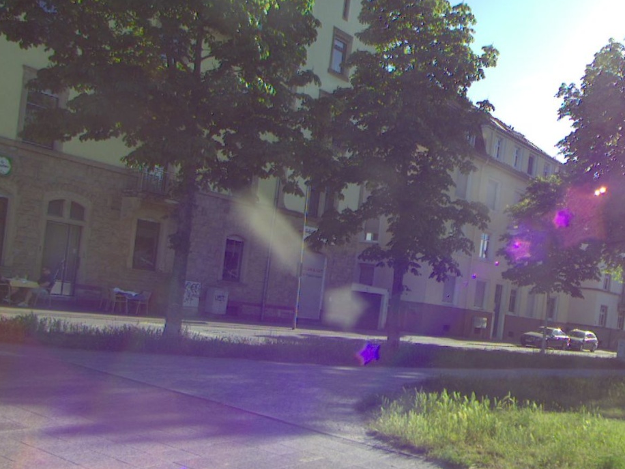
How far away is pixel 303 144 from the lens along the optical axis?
12849 millimetres

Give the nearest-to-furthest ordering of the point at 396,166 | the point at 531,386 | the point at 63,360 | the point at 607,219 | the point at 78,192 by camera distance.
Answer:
the point at 63,360 < the point at 531,386 < the point at 396,166 < the point at 78,192 < the point at 607,219

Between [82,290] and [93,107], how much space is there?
16.3 metres

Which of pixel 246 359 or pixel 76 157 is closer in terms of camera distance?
pixel 246 359

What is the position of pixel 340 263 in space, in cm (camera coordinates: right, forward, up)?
(151, 3472, -142)

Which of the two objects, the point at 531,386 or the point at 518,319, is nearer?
the point at 531,386

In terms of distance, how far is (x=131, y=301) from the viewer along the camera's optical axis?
25.9 metres

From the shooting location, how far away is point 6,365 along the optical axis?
9.57 metres

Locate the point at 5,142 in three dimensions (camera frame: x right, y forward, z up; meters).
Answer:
(-9.76, 24.25, 2.74)

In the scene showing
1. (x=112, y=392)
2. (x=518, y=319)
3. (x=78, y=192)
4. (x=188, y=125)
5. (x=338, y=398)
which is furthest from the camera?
(x=518, y=319)

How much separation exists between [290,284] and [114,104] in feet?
70.8

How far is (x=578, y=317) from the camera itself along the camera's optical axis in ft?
191

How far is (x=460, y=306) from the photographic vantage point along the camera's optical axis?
42.4 m

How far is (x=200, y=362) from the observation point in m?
11.9

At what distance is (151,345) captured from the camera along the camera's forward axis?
12.7m

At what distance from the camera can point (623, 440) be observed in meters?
7.89

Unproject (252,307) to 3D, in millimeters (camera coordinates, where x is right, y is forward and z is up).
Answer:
(-2612, 31093, -3220)

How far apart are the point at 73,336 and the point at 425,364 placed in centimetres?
751

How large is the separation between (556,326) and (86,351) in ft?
152

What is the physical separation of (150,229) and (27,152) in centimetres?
948

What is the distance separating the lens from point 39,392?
7889 mm

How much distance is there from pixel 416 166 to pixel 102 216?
14.3 metres

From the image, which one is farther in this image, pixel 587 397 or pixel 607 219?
pixel 607 219
